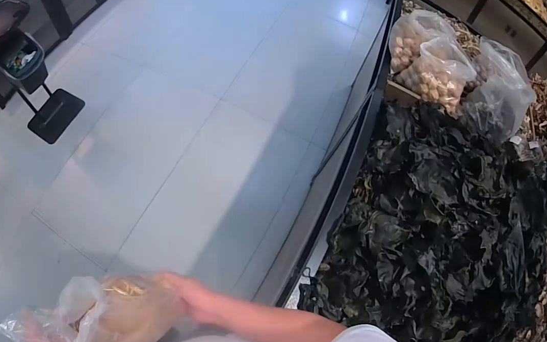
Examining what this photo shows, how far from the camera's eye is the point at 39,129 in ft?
5.266

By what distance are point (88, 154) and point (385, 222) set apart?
1.702 m

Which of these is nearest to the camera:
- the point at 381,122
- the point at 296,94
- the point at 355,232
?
the point at 355,232

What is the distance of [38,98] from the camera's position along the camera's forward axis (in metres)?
1.541

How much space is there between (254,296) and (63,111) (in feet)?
5.412

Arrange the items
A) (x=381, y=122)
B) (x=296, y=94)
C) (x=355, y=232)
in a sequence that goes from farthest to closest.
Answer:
(x=296, y=94) > (x=381, y=122) > (x=355, y=232)

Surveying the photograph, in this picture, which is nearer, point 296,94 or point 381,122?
point 381,122

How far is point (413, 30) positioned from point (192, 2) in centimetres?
200.8

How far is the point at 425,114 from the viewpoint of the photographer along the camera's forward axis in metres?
0.862

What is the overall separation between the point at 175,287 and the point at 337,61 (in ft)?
7.522

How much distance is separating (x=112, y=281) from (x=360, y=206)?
22.84 inches

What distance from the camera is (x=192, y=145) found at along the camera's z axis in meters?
1.887

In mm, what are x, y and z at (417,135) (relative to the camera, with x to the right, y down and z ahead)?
(434, -103, 857)

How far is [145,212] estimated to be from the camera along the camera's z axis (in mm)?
1665

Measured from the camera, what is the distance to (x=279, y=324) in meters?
0.449

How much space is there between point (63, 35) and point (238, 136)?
1.604 metres

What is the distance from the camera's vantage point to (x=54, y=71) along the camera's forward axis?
69.59 inches

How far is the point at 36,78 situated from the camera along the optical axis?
1214 millimetres

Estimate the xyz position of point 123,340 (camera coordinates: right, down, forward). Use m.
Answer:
(-0.205, 0.249, 0.368)

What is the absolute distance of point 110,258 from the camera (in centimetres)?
145.1

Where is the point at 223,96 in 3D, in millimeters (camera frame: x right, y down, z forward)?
(-321, -494, 2010)
